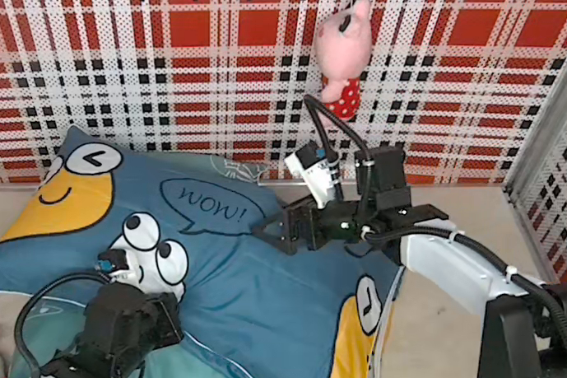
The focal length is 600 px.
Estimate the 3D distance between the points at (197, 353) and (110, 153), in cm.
36.2
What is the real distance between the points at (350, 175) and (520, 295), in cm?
30.7
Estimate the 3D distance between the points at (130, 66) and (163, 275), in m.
0.421
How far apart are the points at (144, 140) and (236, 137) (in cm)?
18.6
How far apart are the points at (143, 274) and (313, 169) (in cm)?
28.6
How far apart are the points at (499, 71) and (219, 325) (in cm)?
69.3
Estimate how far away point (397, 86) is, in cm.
111.5
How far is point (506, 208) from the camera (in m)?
1.209
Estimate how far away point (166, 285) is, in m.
0.871
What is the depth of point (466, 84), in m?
1.105
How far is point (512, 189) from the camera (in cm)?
125.2
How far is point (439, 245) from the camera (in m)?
0.680
